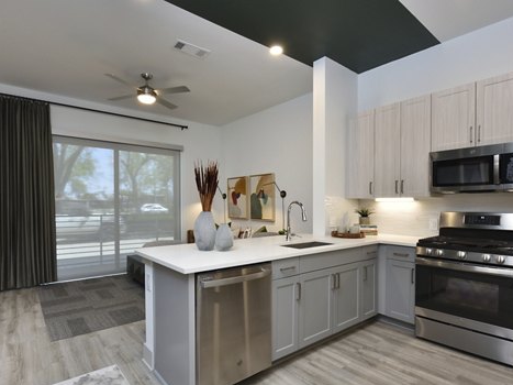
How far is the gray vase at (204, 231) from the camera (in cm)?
223.8
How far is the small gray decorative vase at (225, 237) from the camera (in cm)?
225.4
